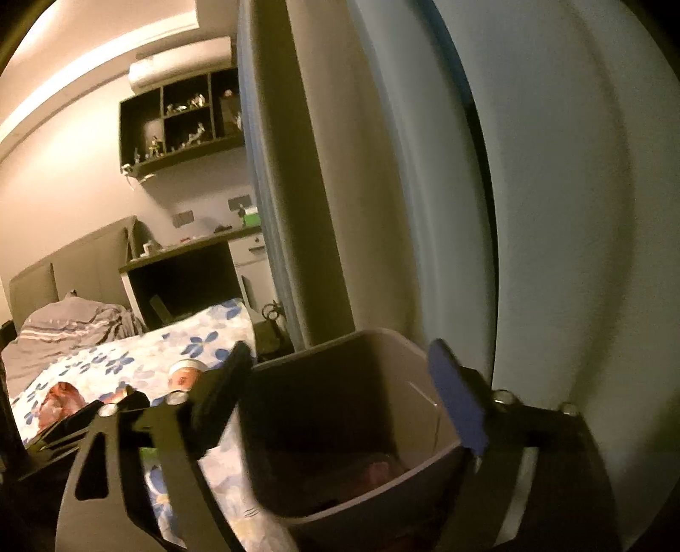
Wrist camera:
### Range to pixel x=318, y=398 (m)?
0.363 m.

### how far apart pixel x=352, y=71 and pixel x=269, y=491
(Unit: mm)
478 mm.

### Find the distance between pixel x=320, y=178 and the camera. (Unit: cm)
39.1 cm.

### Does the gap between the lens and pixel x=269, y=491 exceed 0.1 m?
Yes.

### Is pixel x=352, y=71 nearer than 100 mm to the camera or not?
No.

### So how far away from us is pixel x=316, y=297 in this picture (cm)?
45.6 cm.

